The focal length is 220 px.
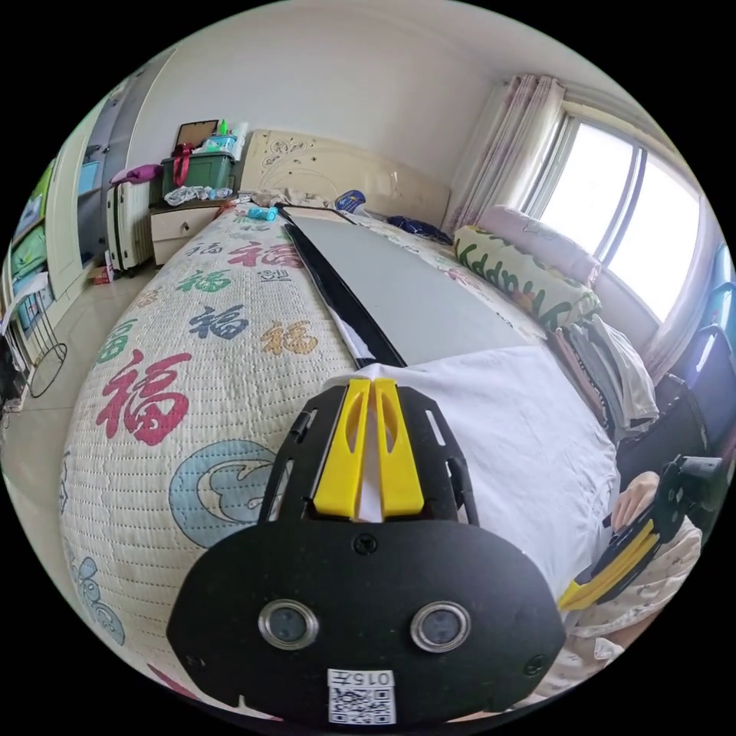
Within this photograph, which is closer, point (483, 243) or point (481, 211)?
point (483, 243)

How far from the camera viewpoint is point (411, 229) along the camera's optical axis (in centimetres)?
214.4

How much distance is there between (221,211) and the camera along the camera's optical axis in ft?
3.586

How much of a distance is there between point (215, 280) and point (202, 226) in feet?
5.221

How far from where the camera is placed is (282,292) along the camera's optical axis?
43.8 centimetres

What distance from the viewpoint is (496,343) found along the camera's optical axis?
556 millimetres

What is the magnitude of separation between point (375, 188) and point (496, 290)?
2.076 metres

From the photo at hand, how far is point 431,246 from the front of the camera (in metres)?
1.883

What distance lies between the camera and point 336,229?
1.102 m

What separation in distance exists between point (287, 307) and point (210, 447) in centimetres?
30.3

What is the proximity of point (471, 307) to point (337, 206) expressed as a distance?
7.534 feet

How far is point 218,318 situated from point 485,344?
2.031 ft

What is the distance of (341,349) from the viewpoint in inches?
14.11

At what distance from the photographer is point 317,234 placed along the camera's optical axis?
35.46 inches

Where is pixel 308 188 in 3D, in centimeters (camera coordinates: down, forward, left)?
(-208.5, 182.0, 69.1)

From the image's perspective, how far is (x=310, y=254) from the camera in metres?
0.646

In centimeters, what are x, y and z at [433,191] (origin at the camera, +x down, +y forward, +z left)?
(-267.6, 237.8, -92.7)

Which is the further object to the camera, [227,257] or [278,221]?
[278,221]

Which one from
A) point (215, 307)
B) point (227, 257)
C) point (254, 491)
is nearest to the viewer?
point (254, 491)

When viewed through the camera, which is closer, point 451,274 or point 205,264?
point 205,264

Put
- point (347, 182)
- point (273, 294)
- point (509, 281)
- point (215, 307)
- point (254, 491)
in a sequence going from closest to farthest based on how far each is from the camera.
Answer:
point (254, 491), point (215, 307), point (273, 294), point (509, 281), point (347, 182)

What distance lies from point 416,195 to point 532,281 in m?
2.273

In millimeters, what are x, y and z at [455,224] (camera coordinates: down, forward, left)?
(-2089, 2419, -1190)
